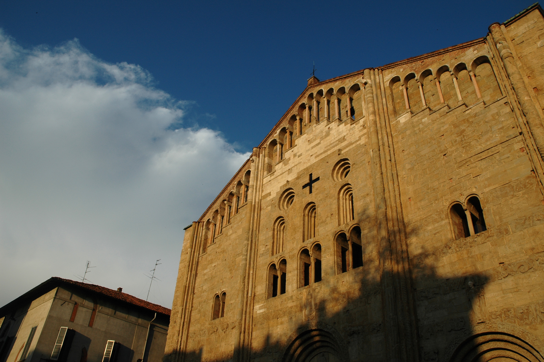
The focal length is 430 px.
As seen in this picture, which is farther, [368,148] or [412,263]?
[368,148]

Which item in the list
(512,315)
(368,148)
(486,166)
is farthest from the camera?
(368,148)

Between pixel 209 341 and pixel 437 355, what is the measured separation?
11032 mm

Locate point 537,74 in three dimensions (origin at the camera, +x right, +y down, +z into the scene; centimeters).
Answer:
(782, -314, 1279)

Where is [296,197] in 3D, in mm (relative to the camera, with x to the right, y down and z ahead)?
(1069, 725, 18828)

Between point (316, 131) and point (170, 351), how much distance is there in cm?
1260

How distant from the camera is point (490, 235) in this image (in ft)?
37.8

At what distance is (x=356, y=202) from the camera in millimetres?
15727

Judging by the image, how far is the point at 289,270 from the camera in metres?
16.9

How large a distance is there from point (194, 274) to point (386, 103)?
1313 cm

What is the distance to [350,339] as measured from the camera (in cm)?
1334

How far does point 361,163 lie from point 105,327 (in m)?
19.1

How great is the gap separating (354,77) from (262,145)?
6.33 meters

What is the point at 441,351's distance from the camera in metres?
11.1

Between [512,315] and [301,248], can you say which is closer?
[512,315]

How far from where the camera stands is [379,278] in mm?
13352

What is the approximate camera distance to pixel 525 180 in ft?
37.9

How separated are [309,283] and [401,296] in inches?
173

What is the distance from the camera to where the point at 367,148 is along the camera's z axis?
1661 centimetres

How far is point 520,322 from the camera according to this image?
399 inches

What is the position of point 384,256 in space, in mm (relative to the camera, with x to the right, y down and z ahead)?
(3446, 2317, 13367)

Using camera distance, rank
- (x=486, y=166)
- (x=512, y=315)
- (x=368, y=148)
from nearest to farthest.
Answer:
(x=512, y=315) → (x=486, y=166) → (x=368, y=148)

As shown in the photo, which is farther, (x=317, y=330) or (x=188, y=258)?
(x=188, y=258)
